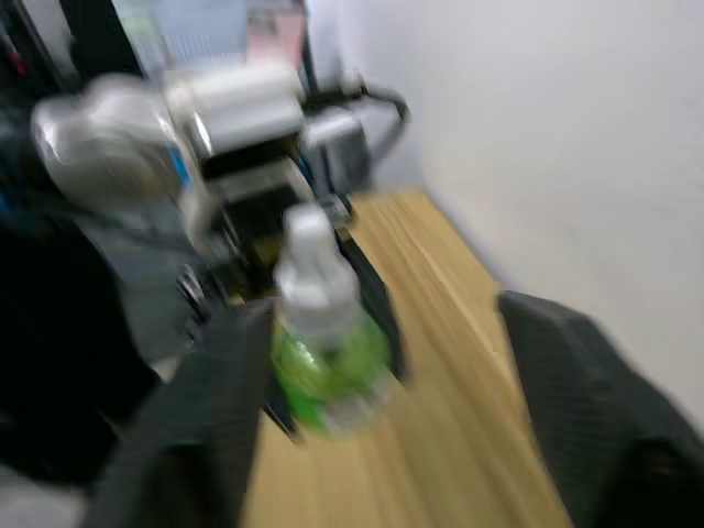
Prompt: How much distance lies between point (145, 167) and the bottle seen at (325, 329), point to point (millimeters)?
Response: roughly 195 millimeters

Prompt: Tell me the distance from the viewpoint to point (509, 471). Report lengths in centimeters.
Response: roughly 30.5 centimeters

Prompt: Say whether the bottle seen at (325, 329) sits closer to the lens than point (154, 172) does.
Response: yes

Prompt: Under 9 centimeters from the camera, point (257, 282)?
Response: no

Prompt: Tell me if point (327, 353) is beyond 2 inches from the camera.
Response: yes

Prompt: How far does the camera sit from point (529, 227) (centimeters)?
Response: roughly 44.5 centimeters

